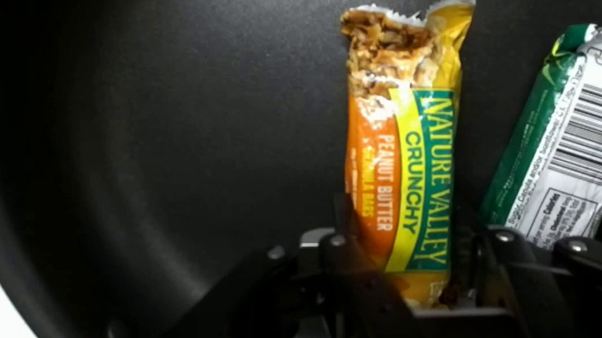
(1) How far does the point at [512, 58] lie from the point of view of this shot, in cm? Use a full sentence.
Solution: In camera coordinates, the point at [512, 58] has a depth of 16.3 cm.
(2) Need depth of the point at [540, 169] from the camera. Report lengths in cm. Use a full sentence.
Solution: The point at [540, 169] has a depth from the camera of 14.6 cm.
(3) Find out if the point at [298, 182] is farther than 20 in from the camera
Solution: Nope
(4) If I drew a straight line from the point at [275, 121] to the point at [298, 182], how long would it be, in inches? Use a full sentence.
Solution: The straight-line distance between the point at [275, 121] and the point at [298, 182] is 1.1 in.
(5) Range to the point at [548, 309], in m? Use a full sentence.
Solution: In this image, the depth of the point at [548, 309] is roughly 0.082 m.
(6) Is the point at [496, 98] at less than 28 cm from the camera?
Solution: Yep
